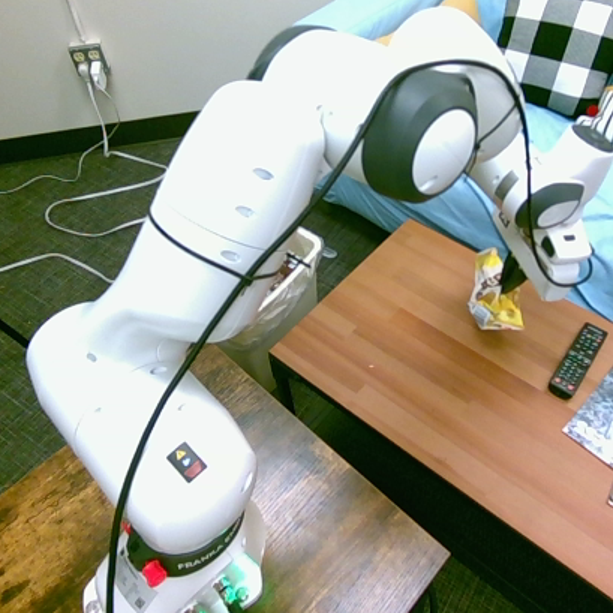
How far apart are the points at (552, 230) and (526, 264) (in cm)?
9.5
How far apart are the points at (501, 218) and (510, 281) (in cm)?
10.9
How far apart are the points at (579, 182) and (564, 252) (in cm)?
11.6
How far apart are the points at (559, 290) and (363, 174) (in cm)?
54.6
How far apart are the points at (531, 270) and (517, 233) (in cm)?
6.8
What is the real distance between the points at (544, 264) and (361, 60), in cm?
56.0
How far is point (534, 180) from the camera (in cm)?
76.3
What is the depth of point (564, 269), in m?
0.872
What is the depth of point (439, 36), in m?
0.499
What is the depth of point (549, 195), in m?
0.759
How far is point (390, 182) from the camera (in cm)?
43.4
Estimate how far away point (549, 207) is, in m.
0.765
